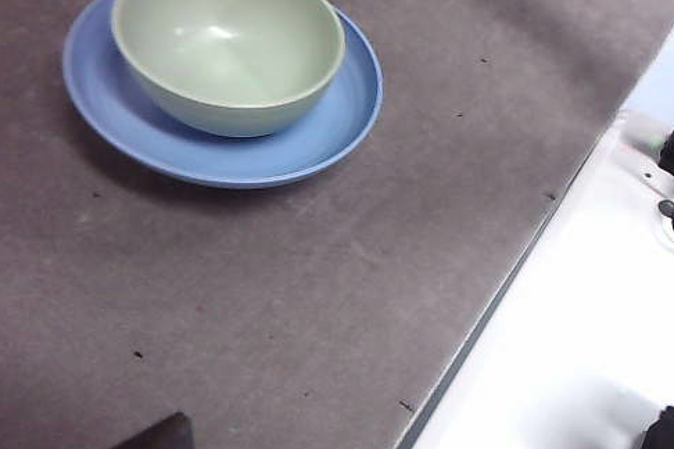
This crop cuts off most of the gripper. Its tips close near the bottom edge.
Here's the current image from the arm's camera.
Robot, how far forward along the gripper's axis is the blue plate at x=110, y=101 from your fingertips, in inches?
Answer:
13.1 inches
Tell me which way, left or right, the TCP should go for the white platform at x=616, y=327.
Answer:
right
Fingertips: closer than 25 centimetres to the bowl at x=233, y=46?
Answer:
no
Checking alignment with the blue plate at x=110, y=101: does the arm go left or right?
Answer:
left
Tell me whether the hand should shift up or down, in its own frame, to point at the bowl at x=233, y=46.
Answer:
up
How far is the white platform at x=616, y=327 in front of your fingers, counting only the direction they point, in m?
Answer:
0.302 metres
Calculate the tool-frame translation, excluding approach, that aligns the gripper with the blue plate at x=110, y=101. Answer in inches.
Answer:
left: 8.4 inches, up: 1.3 inches
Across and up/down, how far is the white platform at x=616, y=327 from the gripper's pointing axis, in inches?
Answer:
right: 5.2 inches, down: 4.7 inches
